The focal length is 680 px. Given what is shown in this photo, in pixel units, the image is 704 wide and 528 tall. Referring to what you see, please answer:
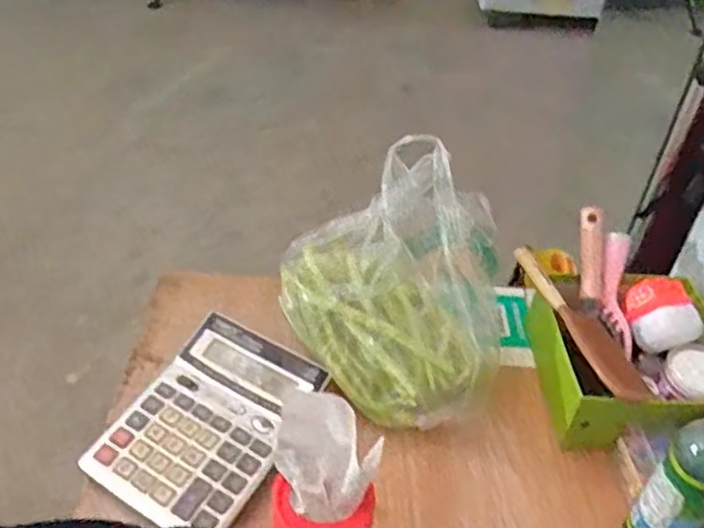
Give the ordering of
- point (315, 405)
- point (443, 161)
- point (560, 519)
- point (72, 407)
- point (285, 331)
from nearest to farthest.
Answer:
point (315, 405), point (560, 519), point (443, 161), point (285, 331), point (72, 407)

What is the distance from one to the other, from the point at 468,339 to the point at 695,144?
310mm

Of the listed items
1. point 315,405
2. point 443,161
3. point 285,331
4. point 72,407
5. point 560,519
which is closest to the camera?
point 315,405

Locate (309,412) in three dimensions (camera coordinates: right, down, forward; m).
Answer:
(-0.027, 0.095, 0.443)

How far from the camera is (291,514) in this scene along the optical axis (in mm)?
449

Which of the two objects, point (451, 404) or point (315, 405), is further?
point (451, 404)

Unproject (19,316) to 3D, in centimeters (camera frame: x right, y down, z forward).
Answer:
(-71.8, 11.3, 144.9)

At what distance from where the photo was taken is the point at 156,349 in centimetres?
70.3

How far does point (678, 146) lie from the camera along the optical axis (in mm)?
714

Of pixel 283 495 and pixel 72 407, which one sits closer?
pixel 283 495

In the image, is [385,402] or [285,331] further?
[285,331]

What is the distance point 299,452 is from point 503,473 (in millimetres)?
278

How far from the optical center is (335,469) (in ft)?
1.499

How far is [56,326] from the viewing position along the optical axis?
148.7cm

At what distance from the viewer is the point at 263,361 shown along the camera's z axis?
675 mm

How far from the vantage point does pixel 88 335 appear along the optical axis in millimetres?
1523

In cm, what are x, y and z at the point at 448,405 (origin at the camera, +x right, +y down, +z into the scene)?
(9.0, 13.0, 64.0)

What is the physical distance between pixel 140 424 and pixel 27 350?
0.988m

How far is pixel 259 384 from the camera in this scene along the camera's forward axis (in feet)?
2.171

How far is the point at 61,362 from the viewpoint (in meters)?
1.506

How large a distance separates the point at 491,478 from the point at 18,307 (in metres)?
1.174

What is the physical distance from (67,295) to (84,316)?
0.061 metres

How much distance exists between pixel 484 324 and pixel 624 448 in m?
0.179
